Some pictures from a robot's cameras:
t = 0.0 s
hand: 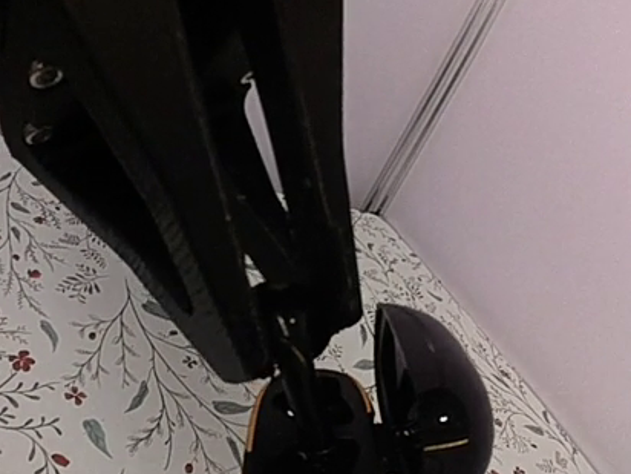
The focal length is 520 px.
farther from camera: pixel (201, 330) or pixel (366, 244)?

pixel (366, 244)

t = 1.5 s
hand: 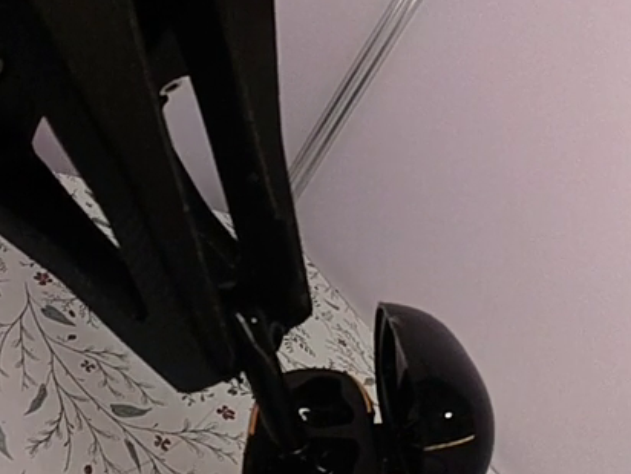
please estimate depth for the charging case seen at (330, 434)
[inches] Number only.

3

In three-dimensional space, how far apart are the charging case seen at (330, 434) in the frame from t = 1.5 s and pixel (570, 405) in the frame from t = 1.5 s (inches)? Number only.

23

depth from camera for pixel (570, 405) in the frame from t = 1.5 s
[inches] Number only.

22

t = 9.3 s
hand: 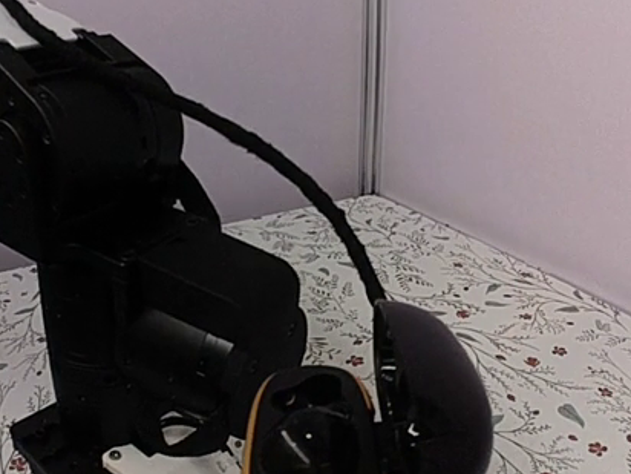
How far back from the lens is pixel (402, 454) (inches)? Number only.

3

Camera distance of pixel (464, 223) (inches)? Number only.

32

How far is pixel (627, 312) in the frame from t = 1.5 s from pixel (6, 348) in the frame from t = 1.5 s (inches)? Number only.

25

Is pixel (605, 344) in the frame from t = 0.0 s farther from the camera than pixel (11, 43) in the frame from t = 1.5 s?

yep

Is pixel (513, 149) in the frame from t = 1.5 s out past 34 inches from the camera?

nope

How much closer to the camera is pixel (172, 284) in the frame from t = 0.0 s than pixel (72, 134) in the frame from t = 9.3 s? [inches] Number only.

3

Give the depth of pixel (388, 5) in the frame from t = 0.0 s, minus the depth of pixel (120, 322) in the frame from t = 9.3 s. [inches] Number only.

21

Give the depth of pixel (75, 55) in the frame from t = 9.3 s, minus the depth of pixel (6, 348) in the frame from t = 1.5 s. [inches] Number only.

-6

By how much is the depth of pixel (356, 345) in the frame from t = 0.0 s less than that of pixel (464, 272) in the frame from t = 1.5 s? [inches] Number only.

6

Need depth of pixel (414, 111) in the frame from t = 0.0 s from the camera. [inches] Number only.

34

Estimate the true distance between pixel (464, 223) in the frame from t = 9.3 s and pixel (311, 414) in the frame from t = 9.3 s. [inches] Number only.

30

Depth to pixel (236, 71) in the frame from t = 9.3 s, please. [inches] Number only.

31

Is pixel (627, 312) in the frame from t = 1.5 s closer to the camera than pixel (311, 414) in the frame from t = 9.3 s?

nope

